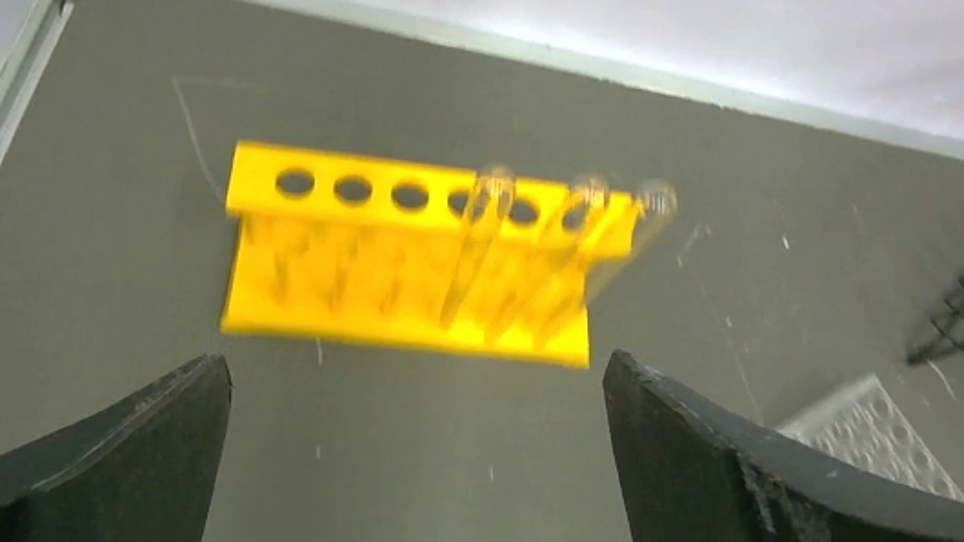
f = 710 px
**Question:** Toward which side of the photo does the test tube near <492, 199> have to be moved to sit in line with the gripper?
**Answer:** left

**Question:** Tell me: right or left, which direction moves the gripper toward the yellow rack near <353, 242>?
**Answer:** left

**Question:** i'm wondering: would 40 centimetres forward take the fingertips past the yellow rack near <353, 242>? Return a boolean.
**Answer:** True

